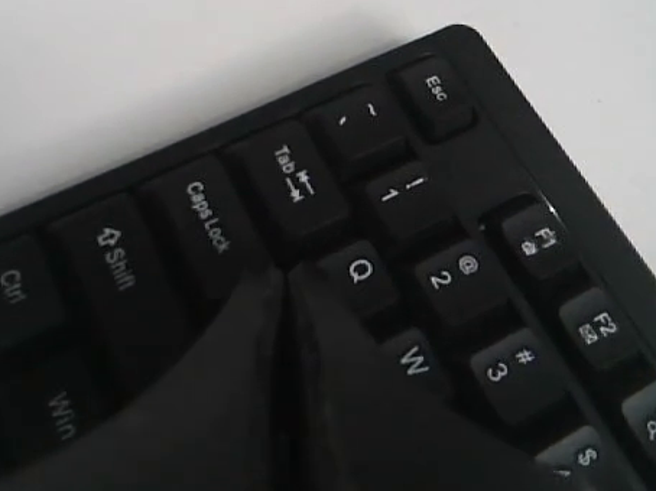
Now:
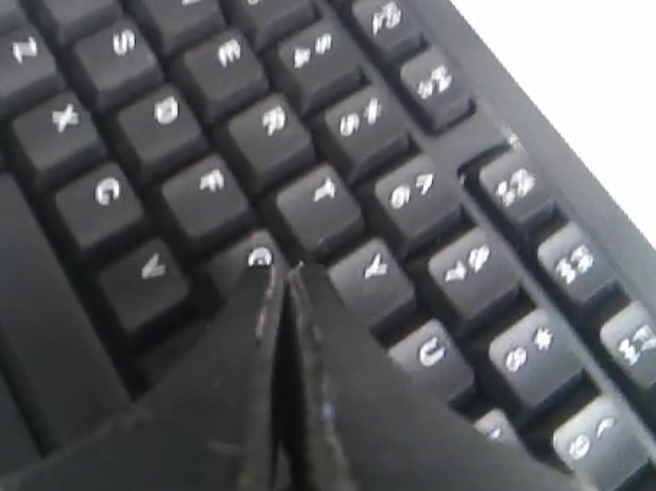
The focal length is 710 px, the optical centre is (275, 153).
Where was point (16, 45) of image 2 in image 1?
hidden
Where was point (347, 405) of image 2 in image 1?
on the gripper
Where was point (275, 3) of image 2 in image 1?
[524, 385]
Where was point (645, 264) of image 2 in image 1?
out of view
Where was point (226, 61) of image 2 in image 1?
hidden
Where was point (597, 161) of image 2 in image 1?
out of view
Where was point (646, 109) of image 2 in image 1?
out of view
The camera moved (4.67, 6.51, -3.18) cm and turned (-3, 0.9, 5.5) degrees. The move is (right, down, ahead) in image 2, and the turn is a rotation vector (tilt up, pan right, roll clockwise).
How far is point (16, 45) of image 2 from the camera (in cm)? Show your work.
Match in image 1: hidden, so can't triangulate
Estimated depth ≈ 15.7 cm
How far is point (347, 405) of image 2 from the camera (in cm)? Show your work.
Match in image 1: it moves with the camera, so can't triangulate
Estimated depth ≈ 7.3 cm
